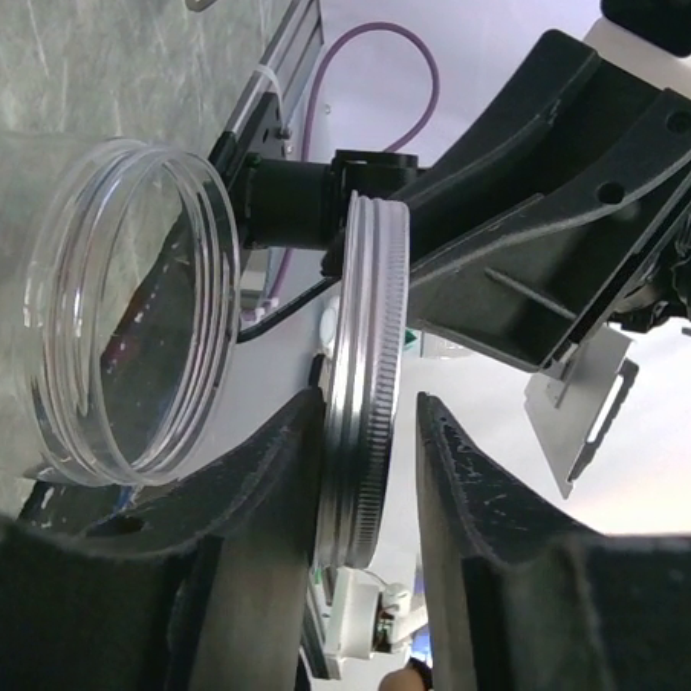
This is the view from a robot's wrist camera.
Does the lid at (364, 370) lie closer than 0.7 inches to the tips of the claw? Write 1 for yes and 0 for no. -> 0
